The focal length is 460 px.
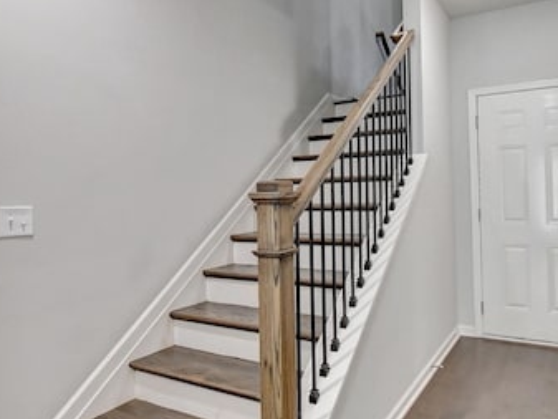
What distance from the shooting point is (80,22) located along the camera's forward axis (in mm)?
2167

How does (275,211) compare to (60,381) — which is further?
(60,381)

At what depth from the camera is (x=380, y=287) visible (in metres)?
2.14

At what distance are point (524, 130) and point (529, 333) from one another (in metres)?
1.56

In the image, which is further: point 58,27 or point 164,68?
point 164,68

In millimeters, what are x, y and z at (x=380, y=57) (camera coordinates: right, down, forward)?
(1129, -1677, 4865)

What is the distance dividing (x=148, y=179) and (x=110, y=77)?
52 cm

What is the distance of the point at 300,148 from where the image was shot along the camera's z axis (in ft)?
11.5

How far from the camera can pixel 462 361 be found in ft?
10.1

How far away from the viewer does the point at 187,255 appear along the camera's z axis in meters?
2.68

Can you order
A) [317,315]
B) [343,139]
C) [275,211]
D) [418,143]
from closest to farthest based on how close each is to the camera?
1. [275,211]
2. [343,139]
3. [317,315]
4. [418,143]

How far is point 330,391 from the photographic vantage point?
5.84ft

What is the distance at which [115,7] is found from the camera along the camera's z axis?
7.55 ft

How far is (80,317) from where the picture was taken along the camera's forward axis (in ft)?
7.23

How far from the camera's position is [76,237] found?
7.16ft

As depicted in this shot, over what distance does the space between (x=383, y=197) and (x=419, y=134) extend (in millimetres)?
650

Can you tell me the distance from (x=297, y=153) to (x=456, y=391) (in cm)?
194

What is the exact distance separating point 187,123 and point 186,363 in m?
1.27

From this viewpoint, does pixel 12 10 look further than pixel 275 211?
Yes

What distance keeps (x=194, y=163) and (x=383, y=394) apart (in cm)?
160

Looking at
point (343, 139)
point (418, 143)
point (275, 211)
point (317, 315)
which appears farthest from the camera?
point (418, 143)

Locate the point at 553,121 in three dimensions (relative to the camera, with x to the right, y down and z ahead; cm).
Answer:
(206, -66, 314)

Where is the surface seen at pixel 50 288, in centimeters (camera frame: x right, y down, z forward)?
(-93, 33, 210)
